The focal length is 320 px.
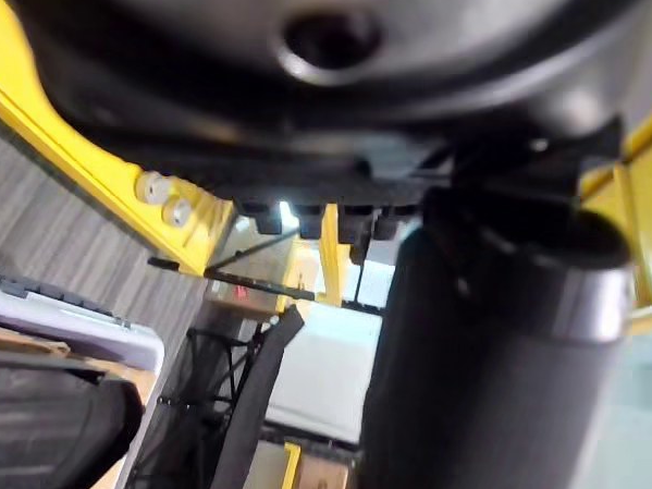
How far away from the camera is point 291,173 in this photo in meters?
0.064

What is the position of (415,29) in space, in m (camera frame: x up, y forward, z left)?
(0.025, 0.039, -0.010)

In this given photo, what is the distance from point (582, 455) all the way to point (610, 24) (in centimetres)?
5.5

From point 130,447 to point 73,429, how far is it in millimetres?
143

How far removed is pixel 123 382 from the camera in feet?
1.381

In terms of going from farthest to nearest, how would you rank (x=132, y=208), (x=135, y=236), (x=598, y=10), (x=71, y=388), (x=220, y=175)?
(x=135, y=236), (x=132, y=208), (x=71, y=388), (x=220, y=175), (x=598, y=10)

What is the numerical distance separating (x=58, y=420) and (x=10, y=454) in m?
0.050

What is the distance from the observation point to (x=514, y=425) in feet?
0.136

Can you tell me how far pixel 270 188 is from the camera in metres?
0.078

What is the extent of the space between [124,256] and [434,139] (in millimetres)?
1377

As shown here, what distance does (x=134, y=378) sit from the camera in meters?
0.465

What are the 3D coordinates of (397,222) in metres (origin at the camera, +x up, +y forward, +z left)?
(0.008, 0.123, -0.027)

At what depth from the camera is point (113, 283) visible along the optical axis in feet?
3.833

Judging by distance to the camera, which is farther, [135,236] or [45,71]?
[135,236]

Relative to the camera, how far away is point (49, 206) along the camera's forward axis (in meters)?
0.893

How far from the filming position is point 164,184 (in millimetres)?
965

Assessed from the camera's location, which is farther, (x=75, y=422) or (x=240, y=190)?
(x=75, y=422)

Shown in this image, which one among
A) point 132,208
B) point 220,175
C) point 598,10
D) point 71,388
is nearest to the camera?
point 598,10

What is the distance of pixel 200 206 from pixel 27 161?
18.86 inches

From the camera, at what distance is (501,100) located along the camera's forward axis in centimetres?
4.5

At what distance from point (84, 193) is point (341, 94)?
1201mm

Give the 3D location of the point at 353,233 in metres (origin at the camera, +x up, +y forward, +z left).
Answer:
(0.004, 0.130, -0.011)

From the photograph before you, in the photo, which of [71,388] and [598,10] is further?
[71,388]
